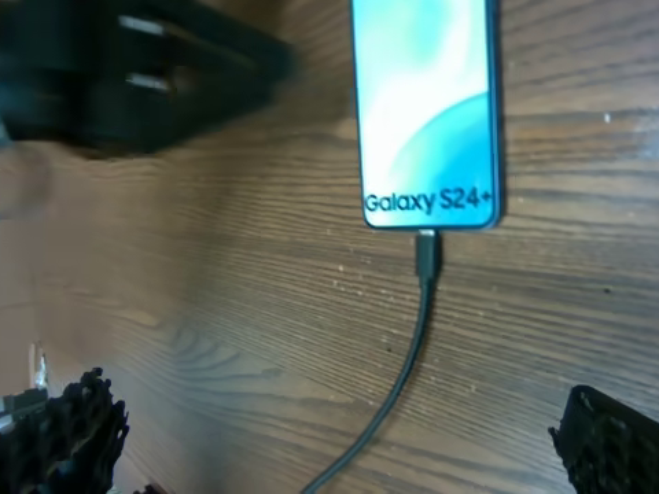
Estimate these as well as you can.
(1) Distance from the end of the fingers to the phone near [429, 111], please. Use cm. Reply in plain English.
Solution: Straight-line range from the fingertips to the phone near [429, 111]: 15.0 centimeters.
